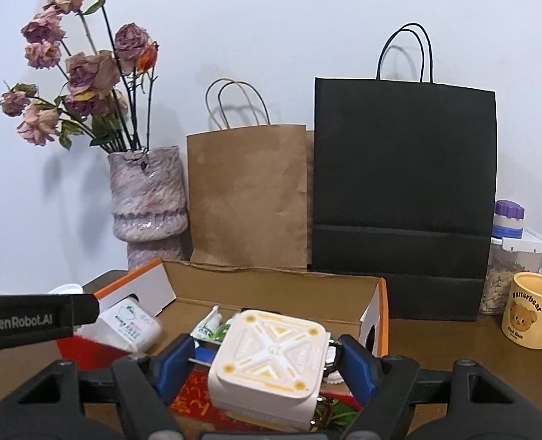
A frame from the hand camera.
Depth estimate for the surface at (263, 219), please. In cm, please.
Maybe 51.9 centimeters.

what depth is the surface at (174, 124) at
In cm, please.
It's about 60.2 centimeters away.

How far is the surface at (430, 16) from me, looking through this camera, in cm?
Maybe 45.0 centimeters.

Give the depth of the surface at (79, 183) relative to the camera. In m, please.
Roughly 0.686 meters.

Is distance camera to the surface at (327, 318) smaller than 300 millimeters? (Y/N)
N

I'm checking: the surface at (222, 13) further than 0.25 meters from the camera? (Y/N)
Y

